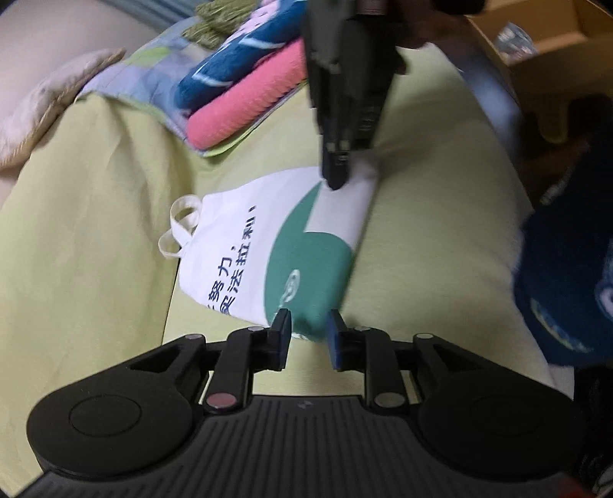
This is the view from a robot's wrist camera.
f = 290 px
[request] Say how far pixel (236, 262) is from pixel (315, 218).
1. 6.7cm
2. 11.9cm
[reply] 2
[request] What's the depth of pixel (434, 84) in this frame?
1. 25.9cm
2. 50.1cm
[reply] 1
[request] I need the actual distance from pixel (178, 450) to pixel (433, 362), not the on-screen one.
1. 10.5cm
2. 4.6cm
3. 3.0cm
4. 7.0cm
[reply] 4
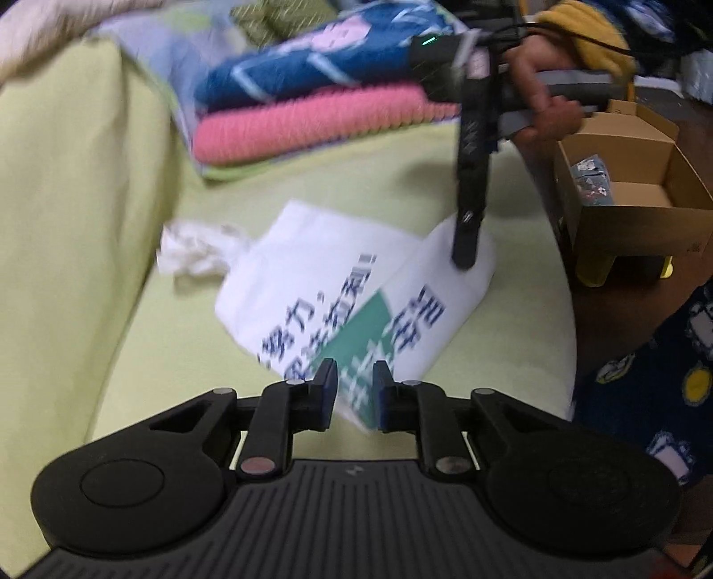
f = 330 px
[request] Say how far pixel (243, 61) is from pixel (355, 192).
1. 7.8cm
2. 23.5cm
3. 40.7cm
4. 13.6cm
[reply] 3
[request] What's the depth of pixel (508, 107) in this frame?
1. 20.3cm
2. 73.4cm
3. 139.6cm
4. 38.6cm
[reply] 1
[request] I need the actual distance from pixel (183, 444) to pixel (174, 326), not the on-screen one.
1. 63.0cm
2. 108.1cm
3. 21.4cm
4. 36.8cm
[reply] 4
